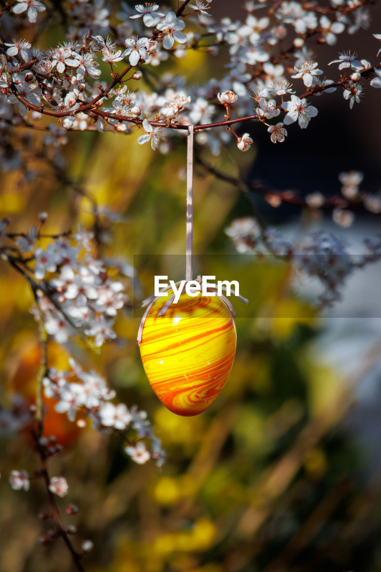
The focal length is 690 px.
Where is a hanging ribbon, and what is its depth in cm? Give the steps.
Pixel: (189, 203)
Endpoints: (187, 281), (190, 125)
Apparent span = sqrt((190 - 187)**2 + (281 - 125)**2) = 156 px
Actual span ~ 7.0 cm
Depth = focal length * actual span / apparent span = 690 * 7.0 / 156 = 31.0 cm
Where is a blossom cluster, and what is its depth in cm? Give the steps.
Pixel: (101, 410)
Endpoints: (48, 371), (163, 455)
Apparent span = sqrt((163 - 48)**2 + (455 - 371)**2) = 142 px
Actual span ~ 7.7 cm
Depth = focal length * actual span / apparent span = 690 * 7.7 / 142 = 37.4 cm
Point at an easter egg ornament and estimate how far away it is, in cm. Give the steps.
Pixel: (187, 334)
Endpoints: (185, 414), (192, 126)
Apparent span = sqrt((192 - 185)**2 + (414 - 126)**2) = 288 px
Actual span ~ 13.2 cm
Depth = focal length * actual span / apparent span = 690 * 13.2 / 288 = 31.6 cm
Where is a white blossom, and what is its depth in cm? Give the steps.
Pixel: (171, 30)
Endpoints: (170, 48), (171, 12)
Apparent span = sqrt((171 - 170)**2 + (48 - 12)**2) = 36 px
Actual span ~ 1.6 cm
Depth = focal length * actual span / apparent span = 690 * 1.6 / 36 = 30.7 cm
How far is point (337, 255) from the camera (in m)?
0.44
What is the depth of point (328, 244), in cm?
42.8
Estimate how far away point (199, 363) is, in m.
0.31
